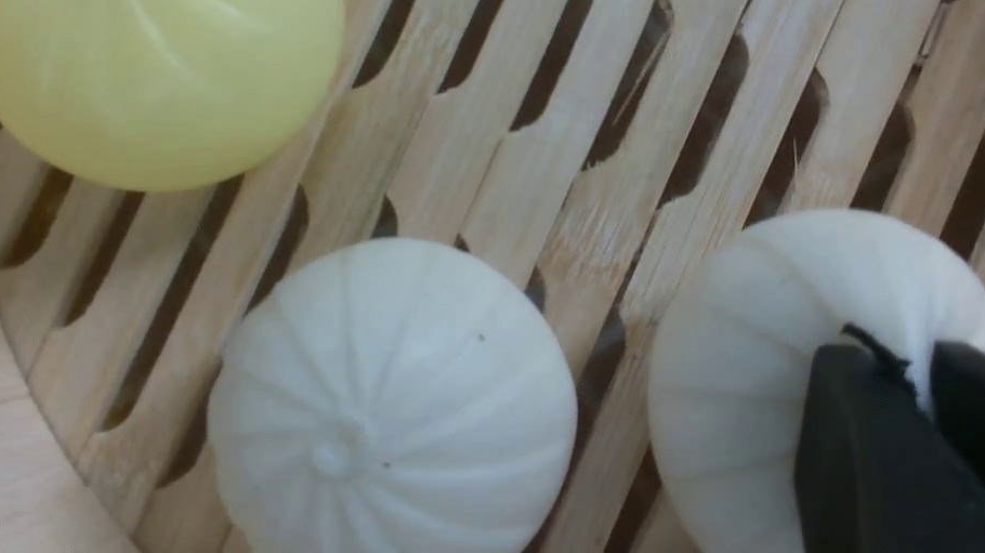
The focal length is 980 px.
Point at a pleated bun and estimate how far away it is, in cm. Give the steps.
Position in the image: (746, 380)
Edge pixels: (662, 482), (945, 245)
Size in the image = sqrt((945 - 662)**2 + (482 - 245)**2) = 369 px
Real size ~ 5.0 cm
Distance = focal length * real size / size in the image = 980 * 5.0 / 369 = 13.3 cm
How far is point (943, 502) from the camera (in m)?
0.086
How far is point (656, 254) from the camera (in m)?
0.160
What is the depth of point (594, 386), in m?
0.157
